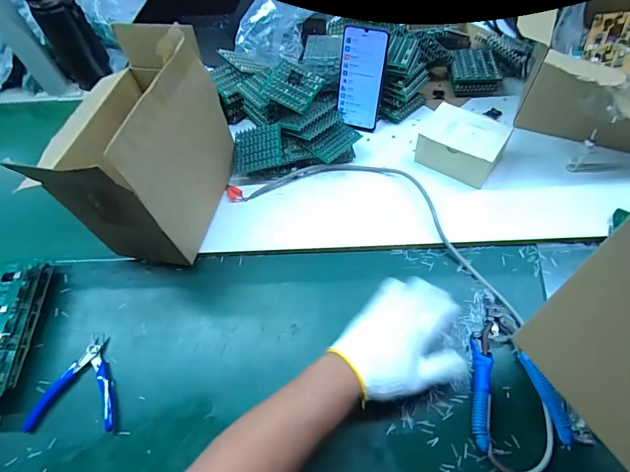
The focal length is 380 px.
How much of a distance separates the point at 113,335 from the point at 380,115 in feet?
1.86

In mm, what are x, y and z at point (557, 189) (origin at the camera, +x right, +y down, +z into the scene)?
(359, -69, 553)

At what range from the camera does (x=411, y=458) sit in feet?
1.44

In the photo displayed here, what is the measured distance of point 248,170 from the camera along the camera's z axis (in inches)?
25.82

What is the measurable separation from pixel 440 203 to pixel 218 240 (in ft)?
1.22

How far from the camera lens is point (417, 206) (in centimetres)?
62.9

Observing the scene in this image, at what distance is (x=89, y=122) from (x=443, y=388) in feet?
1.88

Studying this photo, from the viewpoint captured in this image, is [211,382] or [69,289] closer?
[211,382]

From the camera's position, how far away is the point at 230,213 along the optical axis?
636mm

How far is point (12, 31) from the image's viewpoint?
766 millimetres

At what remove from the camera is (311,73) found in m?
0.67

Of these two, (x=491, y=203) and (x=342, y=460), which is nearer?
(x=342, y=460)

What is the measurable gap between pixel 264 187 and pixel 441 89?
40.1cm

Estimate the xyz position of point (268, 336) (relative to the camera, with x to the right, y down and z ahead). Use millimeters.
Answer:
(-63, 137, 530)

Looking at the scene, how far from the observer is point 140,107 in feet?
1.40

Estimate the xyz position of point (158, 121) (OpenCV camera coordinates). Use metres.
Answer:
(-0.182, -0.134, 0.458)

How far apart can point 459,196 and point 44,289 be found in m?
0.65

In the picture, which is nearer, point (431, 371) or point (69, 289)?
point (431, 371)

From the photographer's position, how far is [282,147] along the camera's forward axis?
0.65 meters

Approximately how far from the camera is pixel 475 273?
0.54 m

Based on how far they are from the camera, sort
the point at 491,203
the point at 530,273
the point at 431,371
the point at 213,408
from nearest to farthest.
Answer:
the point at 431,371
the point at 213,408
the point at 530,273
the point at 491,203

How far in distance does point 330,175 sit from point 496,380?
0.39 metres

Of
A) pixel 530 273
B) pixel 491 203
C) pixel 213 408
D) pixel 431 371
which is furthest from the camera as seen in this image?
pixel 491 203
